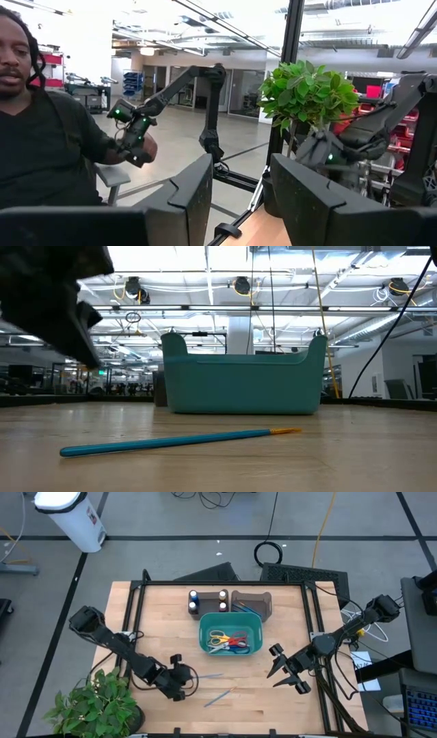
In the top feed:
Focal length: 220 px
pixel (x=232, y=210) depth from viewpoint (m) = 2.27
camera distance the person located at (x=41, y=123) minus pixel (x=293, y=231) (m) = 0.50
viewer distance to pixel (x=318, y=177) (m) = 0.08
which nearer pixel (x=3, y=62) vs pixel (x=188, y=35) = pixel (x=3, y=62)
